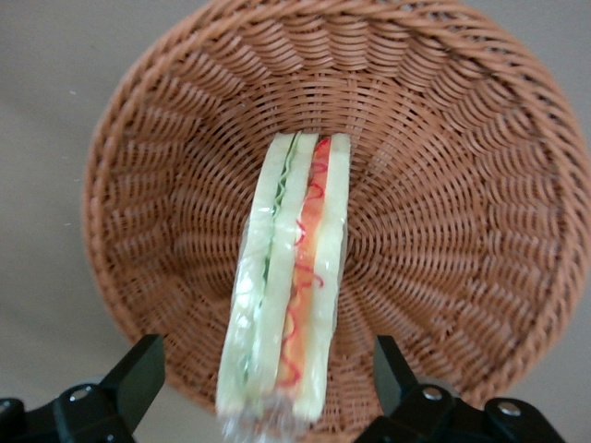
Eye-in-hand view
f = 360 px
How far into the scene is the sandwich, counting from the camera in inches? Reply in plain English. I'd estimate 6.7 inches.
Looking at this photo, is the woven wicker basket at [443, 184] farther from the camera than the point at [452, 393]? Yes.
